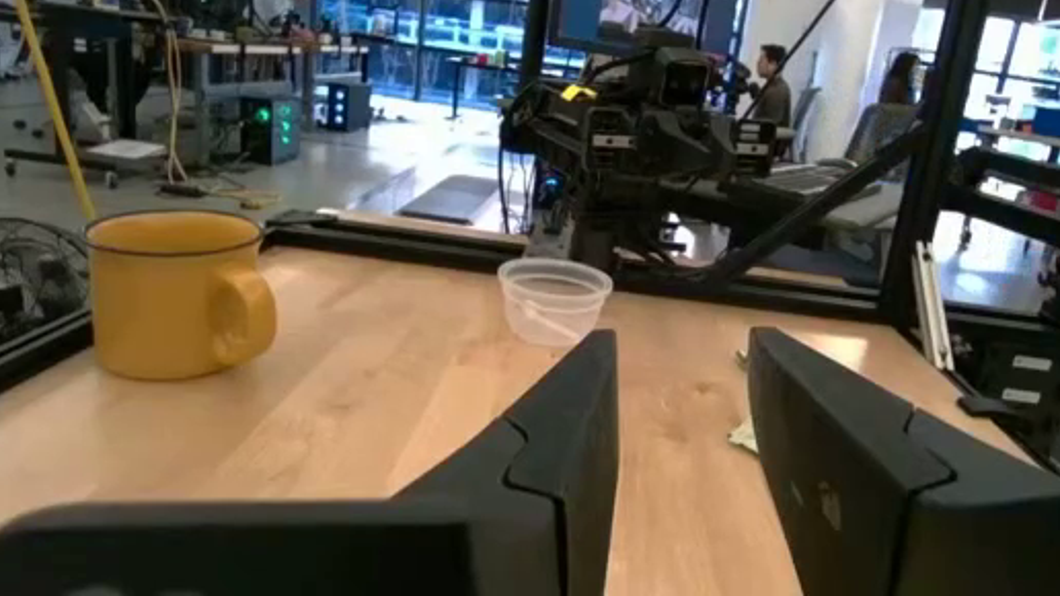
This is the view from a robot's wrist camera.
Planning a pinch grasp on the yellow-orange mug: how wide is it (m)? 0.114
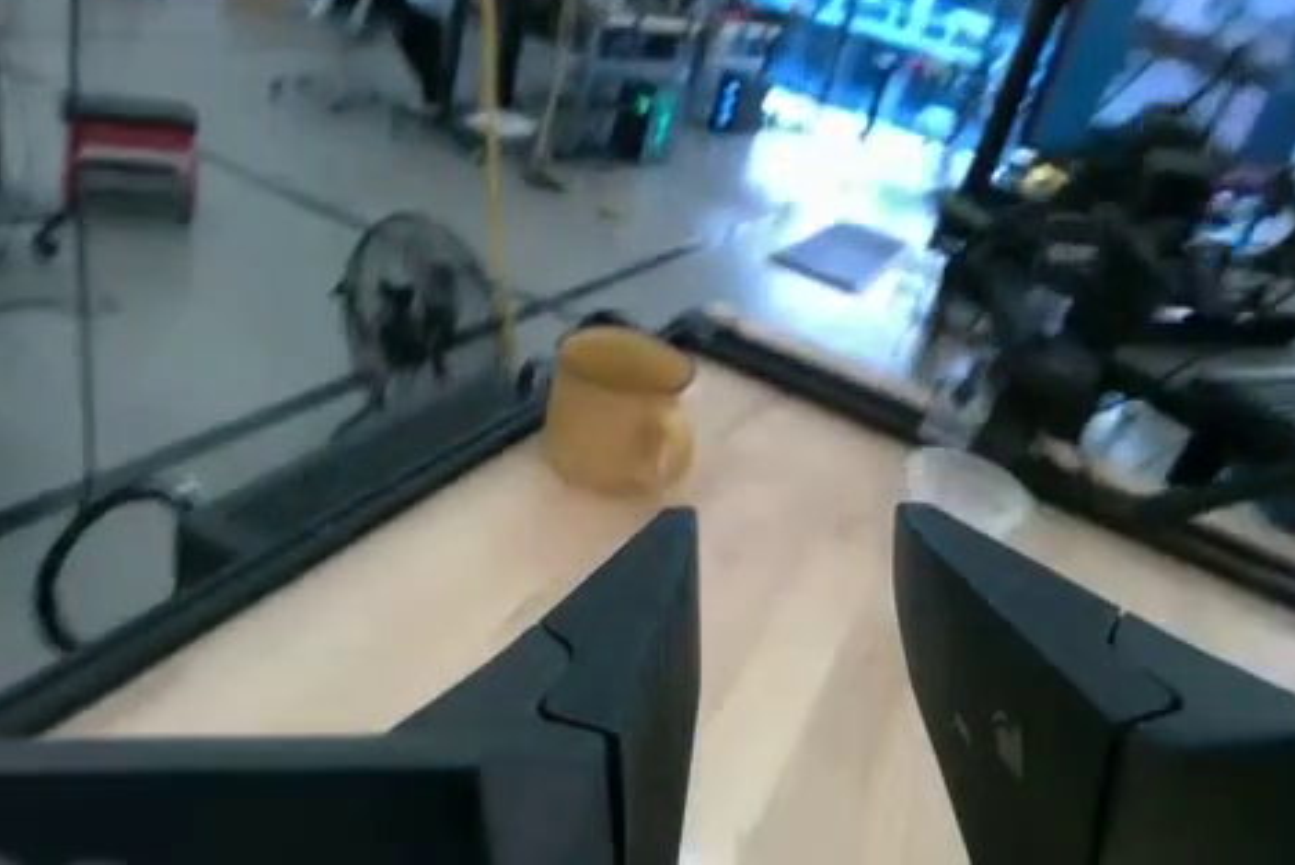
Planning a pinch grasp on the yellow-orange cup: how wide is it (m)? 0.111
